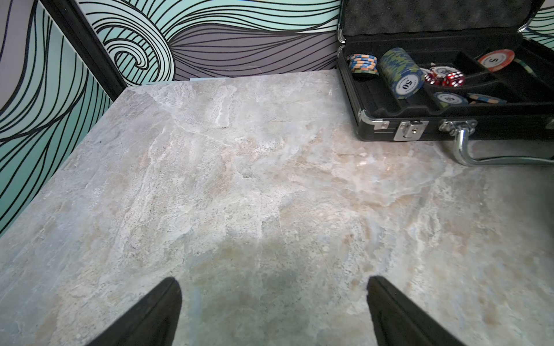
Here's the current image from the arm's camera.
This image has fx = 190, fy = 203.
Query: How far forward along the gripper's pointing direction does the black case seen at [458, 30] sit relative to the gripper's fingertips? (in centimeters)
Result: 30.9
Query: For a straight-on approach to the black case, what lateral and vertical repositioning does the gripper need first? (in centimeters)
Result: 29.4 right; 14.2 up
